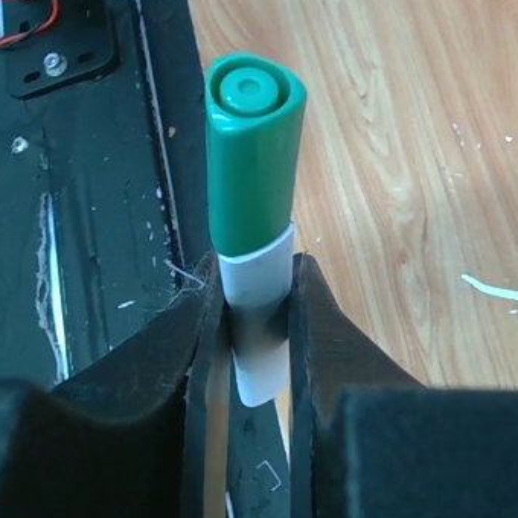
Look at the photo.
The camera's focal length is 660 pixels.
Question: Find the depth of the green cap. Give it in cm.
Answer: Its depth is about 7.4 centimeters.

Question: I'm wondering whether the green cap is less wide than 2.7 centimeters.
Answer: yes

